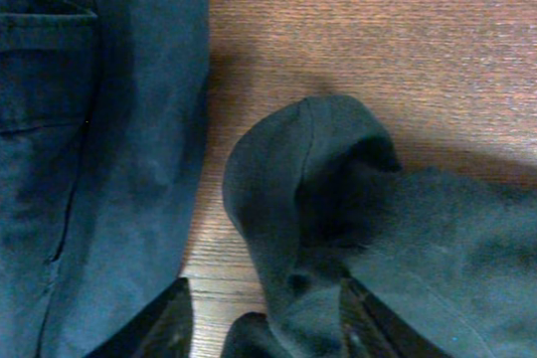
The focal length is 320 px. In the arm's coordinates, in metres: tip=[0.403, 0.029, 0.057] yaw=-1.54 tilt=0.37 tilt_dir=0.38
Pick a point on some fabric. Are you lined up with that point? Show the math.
Fabric: at (462, 248)
Where the gripper would land: (283, 234)
Offset right in the picture ≈ 0.080 m
Offset up in the picture ≈ 0.000 m
Picture right, in the arm's axes = (cos(yaw), sin(yaw)) = (cos(-1.54), sin(-1.54)) = (0.031, -1.000)
Picture up, in the arm's axes = (-sin(yaw), cos(yaw)) = (1.000, 0.031)
Move = offset right × picture right + offset up × picture up = 0.080 × (0.031, -1.000) + 0.000 × (1.000, 0.031) = (0.002, -0.080) m
Goal = tip + move = (0.403, 0.029) + (0.002, -0.080) = (0.405, -0.051) m
Length of the move = √(0.002² + (-0.080)²) = 0.080 m
Lined up (within 0.02 m)? 0.080 ≥ 0.02, so no
